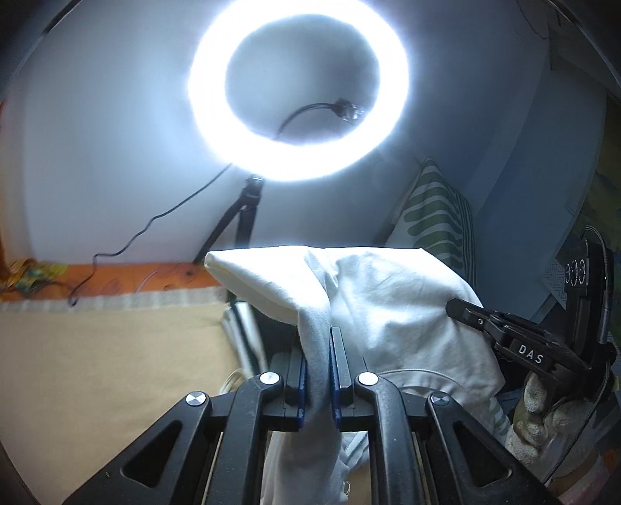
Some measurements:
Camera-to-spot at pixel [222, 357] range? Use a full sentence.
In camera coordinates, the spot at pixel [222, 357] has a depth of 286 millimetres.
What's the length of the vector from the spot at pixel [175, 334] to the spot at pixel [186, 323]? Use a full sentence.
The straight-line distance between the spot at pixel [175, 334] and the spot at pixel [186, 323] is 27 millimetres.
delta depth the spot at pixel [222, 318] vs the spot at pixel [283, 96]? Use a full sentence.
The additional distance from the camera to the spot at pixel [222, 318], beyond the spot at pixel [283, 96], is 74 millimetres.
